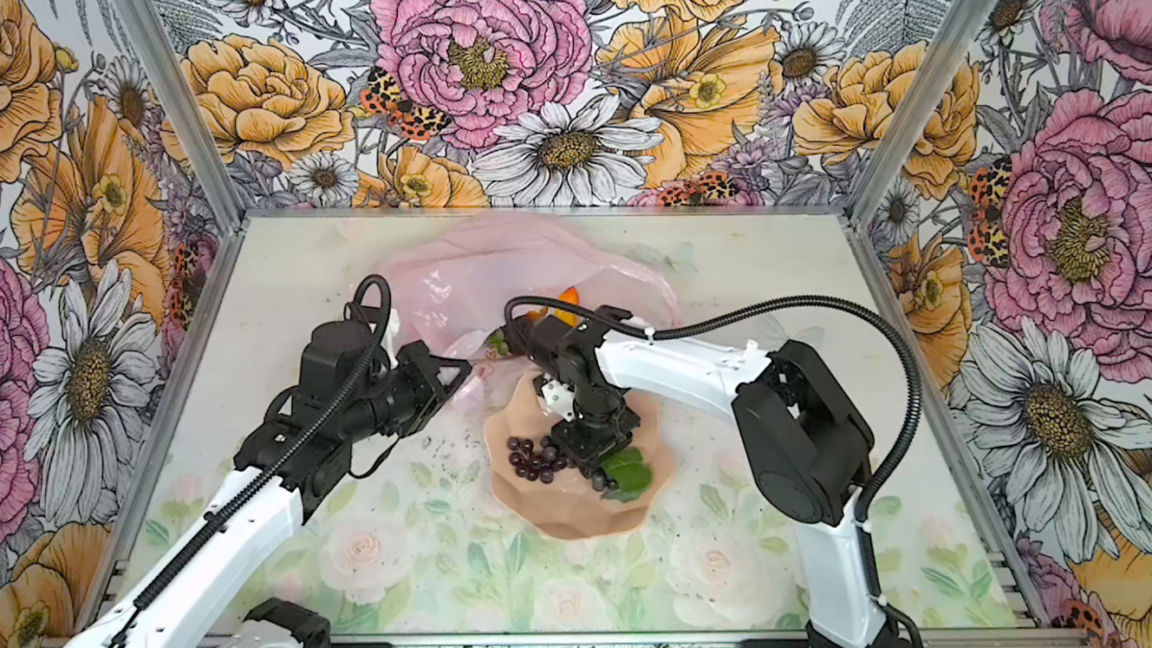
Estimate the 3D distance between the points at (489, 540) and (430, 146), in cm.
66.9
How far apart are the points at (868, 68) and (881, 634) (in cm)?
83.0
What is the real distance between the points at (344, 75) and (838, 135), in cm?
85.7
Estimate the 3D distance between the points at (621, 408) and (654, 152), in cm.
55.8
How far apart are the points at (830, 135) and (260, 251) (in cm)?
104.3
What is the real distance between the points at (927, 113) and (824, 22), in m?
0.25
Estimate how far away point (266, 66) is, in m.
1.05
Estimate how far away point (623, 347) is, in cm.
66.6
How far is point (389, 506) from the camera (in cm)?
88.9
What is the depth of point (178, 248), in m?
1.10
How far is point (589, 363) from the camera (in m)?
0.71
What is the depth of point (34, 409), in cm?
77.1
